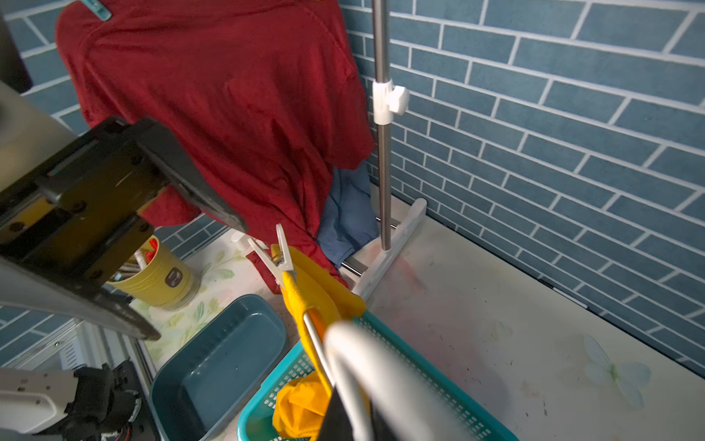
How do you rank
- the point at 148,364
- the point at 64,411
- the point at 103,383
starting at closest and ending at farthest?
the point at 64,411, the point at 103,383, the point at 148,364

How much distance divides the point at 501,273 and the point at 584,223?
0.195 m

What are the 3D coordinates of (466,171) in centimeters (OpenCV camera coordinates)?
(24.5, -12.0, 55.3)

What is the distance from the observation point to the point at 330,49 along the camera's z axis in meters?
0.478

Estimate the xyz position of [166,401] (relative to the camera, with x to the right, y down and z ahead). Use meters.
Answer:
(-0.355, 0.300, 0.461)

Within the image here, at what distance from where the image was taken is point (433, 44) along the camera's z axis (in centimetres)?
44.1

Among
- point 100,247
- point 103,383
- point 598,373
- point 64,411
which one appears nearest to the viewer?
point 100,247

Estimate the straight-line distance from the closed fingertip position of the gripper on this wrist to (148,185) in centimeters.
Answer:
18.1

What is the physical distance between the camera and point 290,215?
22.34 inches

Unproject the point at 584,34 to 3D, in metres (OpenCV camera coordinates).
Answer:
(0.287, -0.229, 0.312)

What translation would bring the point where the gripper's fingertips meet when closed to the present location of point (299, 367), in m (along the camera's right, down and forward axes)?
(-0.100, 0.177, 0.340)

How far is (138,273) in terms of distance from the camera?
1.619ft

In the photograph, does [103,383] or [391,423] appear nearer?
[391,423]

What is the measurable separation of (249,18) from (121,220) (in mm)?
373

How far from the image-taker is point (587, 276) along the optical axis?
0.496 metres

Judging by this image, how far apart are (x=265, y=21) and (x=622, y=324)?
85.1cm

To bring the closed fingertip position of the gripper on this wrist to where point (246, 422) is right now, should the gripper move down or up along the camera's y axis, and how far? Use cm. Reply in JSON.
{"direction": "down", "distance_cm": 22.6}

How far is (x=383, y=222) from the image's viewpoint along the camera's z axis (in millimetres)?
514

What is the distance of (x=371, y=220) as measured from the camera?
675 millimetres

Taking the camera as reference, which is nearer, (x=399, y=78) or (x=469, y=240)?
(x=399, y=78)

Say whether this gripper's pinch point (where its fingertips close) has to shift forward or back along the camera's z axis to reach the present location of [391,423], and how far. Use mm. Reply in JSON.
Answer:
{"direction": "back", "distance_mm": 32}

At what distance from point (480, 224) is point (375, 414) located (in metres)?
0.629

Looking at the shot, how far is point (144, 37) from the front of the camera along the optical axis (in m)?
0.328

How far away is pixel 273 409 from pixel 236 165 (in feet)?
1.330

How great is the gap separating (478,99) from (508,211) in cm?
23.3

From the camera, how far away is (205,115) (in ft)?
1.312

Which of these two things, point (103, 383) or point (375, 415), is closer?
point (375, 415)
